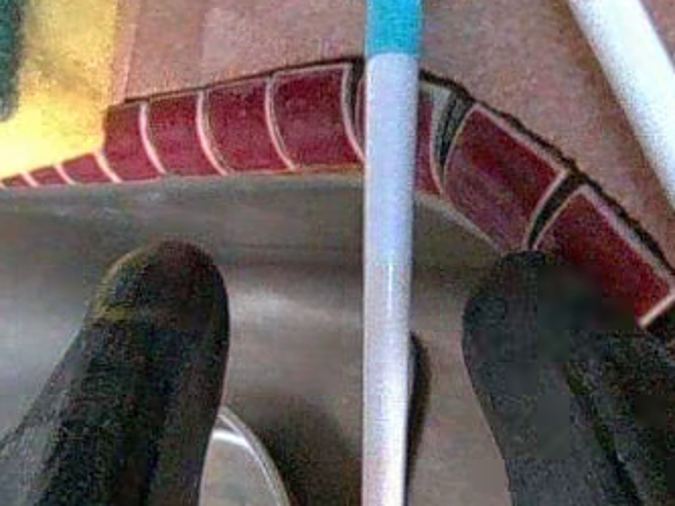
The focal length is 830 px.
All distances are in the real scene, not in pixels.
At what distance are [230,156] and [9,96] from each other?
51mm

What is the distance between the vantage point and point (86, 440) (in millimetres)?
64

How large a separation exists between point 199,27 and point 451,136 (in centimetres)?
6.7

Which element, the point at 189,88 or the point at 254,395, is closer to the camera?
the point at 189,88

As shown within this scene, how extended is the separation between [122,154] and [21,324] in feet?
0.619

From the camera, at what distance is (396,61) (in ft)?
0.373

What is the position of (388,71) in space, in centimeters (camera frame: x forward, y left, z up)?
(11.4, -0.7, 2.5)

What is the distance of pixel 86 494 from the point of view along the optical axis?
0.197 ft

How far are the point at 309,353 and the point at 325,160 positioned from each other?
199 millimetres

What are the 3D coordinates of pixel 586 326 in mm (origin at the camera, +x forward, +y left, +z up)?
(86, -25, -8)

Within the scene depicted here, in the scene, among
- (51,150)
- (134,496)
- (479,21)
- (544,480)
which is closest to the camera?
(134,496)

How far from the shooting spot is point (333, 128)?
13.4 cm

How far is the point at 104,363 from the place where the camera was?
0.073m

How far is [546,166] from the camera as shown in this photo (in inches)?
4.04

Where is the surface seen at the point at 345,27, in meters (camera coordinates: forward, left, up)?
(0.130, -0.001, 0.036)

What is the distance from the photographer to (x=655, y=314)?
91mm

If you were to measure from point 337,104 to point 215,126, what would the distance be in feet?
0.105

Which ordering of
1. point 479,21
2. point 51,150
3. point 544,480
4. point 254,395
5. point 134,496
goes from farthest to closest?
1. point 254,395
2. point 51,150
3. point 479,21
4. point 544,480
5. point 134,496

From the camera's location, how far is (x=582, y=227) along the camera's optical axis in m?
0.099

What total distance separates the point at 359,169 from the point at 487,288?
0.137 ft

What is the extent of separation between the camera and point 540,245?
0.103 meters

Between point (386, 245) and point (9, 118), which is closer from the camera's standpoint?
point (386, 245)
